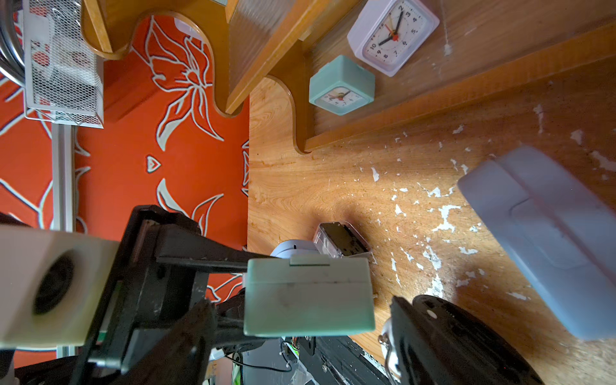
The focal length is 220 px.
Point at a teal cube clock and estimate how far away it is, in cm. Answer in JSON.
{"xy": [341, 91], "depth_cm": 25.0}
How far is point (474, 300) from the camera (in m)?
0.197
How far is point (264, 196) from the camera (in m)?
0.588
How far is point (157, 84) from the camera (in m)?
0.593
